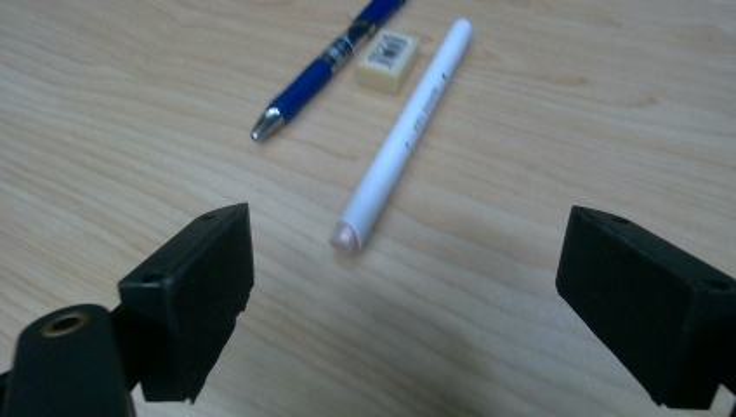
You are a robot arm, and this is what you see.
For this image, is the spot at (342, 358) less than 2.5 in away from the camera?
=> No.
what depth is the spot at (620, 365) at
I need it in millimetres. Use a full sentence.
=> In this image, the depth of the spot at (620, 365) is roughly 123 mm.
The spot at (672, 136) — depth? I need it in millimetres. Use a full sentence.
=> The spot at (672, 136) sits 174 mm from the camera.
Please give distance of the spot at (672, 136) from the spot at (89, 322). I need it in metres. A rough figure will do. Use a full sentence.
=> The Euclidean distance from the spot at (672, 136) to the spot at (89, 322) measures 0.22 m.
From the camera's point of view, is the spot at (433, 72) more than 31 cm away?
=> No.
